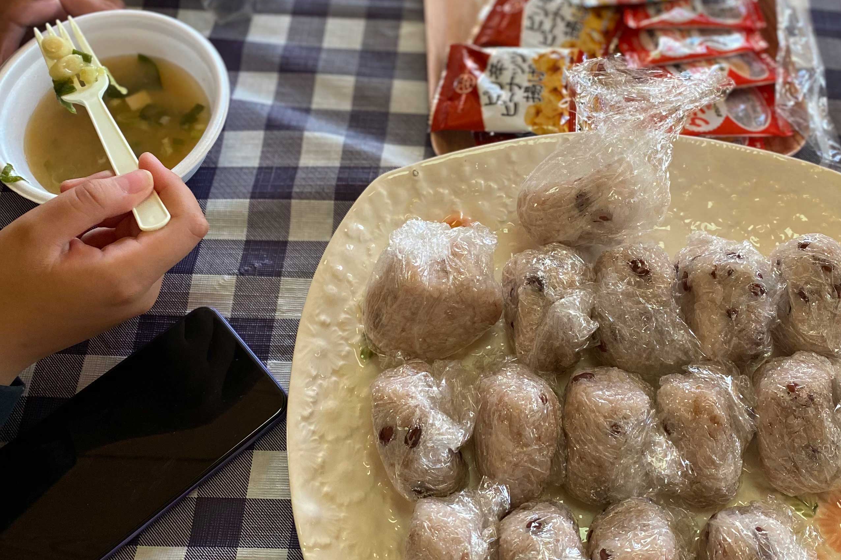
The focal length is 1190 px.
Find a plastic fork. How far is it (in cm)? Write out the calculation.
Location: (106, 123)
Edge pixels: (59, 22), (157, 226)
Span in the image = √((157 − 59)² + (226 − 22)²) = 226 px
Physical span ≈ 12.9 cm
Distance = focal length × physical span / span in the image = 1190 × 12.9 / 226 = 67.9 cm
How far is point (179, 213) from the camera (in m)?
0.651
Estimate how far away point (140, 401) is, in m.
0.648
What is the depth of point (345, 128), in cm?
76.9
